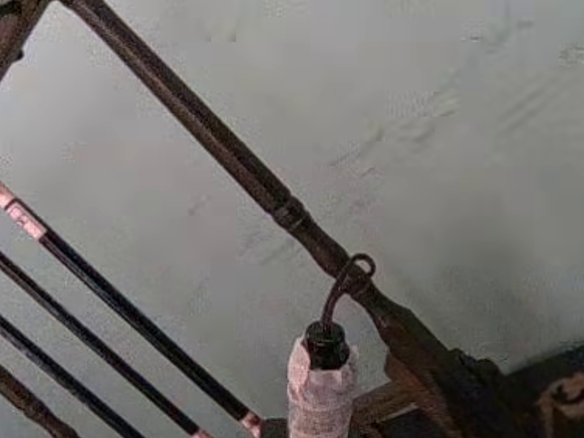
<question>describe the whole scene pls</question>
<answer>Most of the frame is a plain, grey-green surface with a dark, turned bar crossing it diagonally. Thinner dark rods, some with pinkish bands, run roughly parallel to it at lower left. A pale wrapped cylinder with a black top and dark loop stands at the bottom, and dark brown pieces fill the lower right corner.</answer>
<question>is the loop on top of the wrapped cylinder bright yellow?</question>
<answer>No, it's dark brown or black.</answer>
<question>Report the depth value at pixel 162,342. [inches] Just the number.</question>
<answer>11.8</answer>
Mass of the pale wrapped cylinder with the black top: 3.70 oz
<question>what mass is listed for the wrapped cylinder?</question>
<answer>3.70 oz</answer>
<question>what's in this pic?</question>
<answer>A dark turned wooden-looking bar and several thin dark rods run diagonally over a grey-green surface, with a pale wrapped cylinder at the bottom.</answer>
